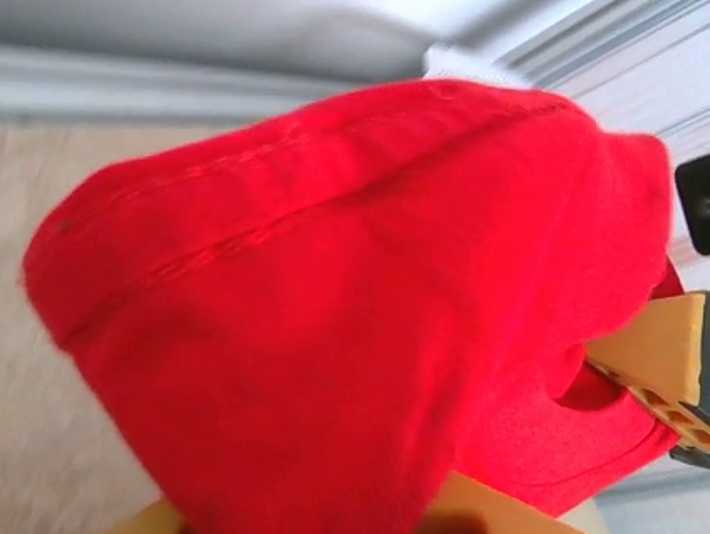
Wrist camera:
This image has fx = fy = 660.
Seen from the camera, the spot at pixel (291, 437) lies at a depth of 6 centimetres.
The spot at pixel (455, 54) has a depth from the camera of 58 centimetres.
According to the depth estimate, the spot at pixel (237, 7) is 50 centimetres from the camera.
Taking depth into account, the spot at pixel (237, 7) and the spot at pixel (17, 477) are 37 centimetres apart.
